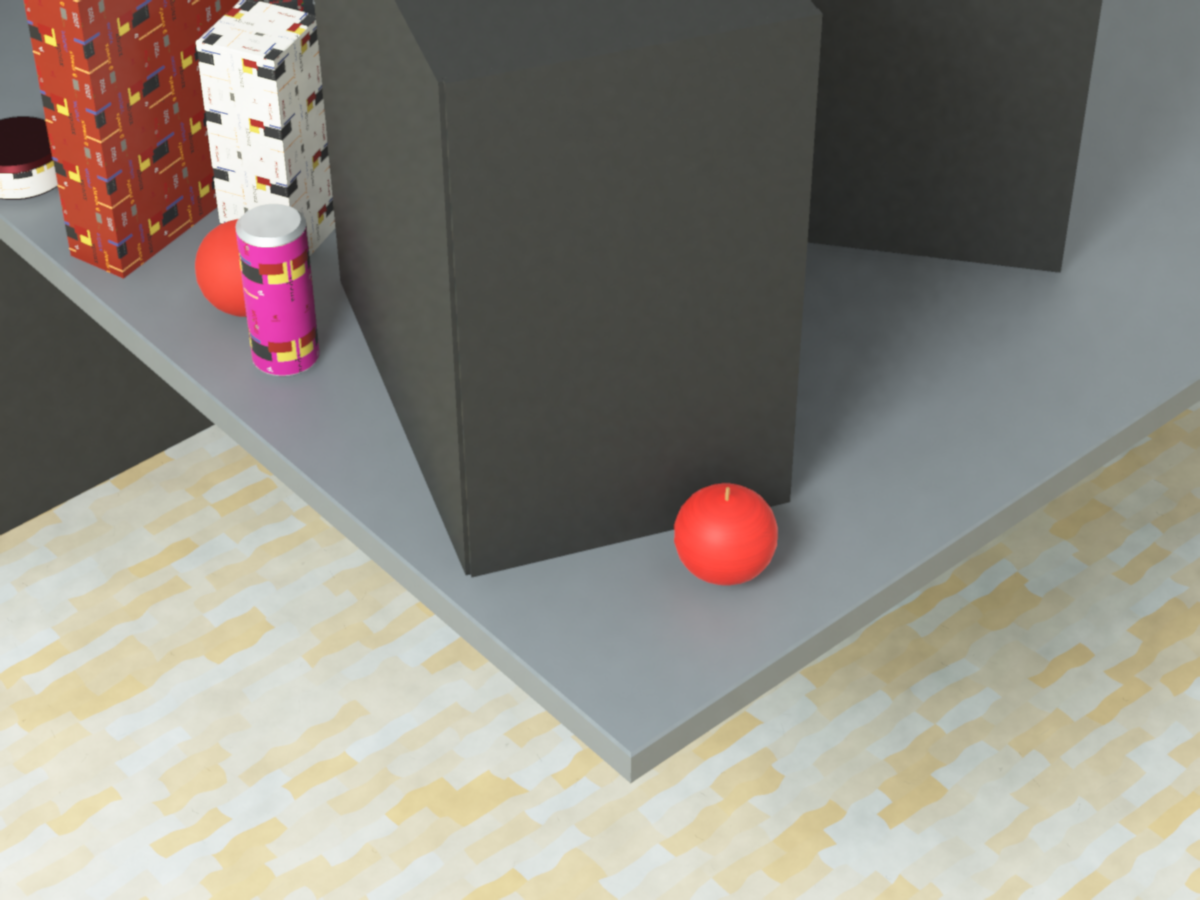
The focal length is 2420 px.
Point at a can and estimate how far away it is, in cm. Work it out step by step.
Position in the image: (278, 289)
Edges: (268, 204), (286, 376)
Size in the image = sqrt((286 - 268)^2 + (376 - 204)^2) = 173 px
True size: about 13.9 cm
Depth = focal length * true size / size in the image = 2420 * 13.9 / 173 = 194.4 cm
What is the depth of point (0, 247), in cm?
247.5
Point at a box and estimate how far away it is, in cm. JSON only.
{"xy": [267, 114], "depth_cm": 189.8}
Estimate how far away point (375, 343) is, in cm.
188.3
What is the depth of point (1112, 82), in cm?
220.6
